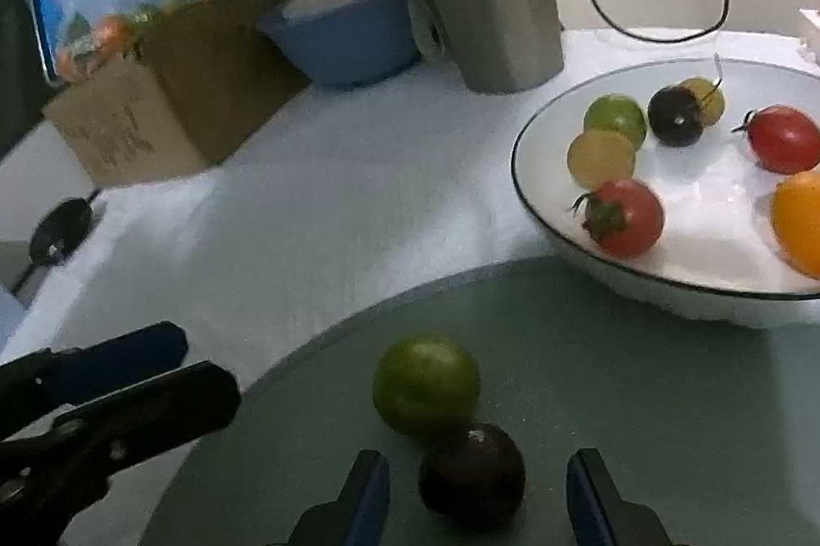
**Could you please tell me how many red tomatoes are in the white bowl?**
Two

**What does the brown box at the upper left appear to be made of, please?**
Cardboard

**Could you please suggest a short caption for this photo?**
Robot gripper near small tomatoes

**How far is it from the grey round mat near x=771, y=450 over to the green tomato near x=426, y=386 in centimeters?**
A straight line from the grey round mat near x=771, y=450 to the green tomato near x=426, y=386 would be 10 cm long.

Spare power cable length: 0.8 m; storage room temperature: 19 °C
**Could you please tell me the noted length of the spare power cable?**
0.8 m

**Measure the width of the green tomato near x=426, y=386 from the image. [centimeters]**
The green tomato near x=426, y=386 measures 3 cm across.

